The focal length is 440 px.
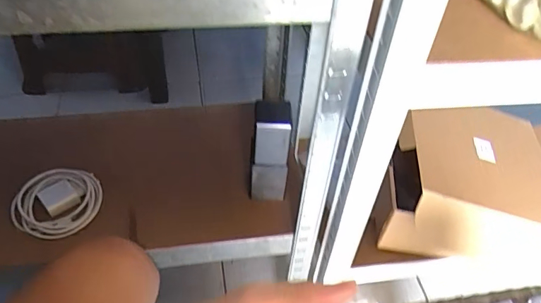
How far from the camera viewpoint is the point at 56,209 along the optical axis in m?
0.61

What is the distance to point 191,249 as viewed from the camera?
61.7 cm

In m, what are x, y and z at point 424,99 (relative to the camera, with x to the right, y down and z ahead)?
(0.155, -0.053, 0.442)

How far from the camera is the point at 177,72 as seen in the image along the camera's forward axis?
1.33 metres

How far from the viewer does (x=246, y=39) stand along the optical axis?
111.0 centimetres

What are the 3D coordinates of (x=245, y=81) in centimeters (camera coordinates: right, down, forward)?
(-7.4, -20.7, 129.7)

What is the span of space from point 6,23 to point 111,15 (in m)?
0.08

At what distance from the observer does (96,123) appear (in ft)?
2.48

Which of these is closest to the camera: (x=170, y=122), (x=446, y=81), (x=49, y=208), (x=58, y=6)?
(x=58, y=6)

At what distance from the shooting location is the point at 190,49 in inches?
48.44

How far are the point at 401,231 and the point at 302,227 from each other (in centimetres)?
15.1

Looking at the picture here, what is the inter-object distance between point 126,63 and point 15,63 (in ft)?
1.02

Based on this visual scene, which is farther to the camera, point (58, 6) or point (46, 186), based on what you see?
point (46, 186)

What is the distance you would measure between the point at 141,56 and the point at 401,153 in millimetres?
875

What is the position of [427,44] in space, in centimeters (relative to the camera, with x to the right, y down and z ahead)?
(14.0, -9.6, 39.4)

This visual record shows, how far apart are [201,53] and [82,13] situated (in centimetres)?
84.1

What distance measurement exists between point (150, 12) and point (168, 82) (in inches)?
40.98

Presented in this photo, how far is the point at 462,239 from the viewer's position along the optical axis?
0.63m

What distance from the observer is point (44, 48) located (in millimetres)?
1224

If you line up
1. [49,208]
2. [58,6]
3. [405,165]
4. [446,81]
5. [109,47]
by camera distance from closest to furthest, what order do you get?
[58,6], [446,81], [49,208], [405,165], [109,47]

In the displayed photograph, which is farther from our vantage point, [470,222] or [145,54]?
[145,54]

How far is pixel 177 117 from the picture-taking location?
773 millimetres

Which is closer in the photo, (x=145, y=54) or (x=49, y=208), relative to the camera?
(x=49, y=208)
